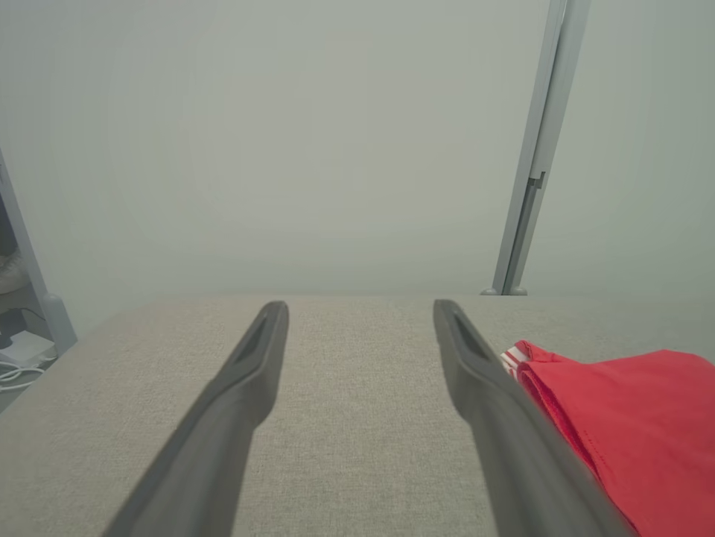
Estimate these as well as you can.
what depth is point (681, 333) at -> Roughly 42.9cm
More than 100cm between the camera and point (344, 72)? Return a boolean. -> False
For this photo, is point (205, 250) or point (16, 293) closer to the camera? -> Point (205, 250)
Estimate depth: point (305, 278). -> Roughly 79.9cm
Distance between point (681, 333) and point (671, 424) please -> Roughly 25.2cm
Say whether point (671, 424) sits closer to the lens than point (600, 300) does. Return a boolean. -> True
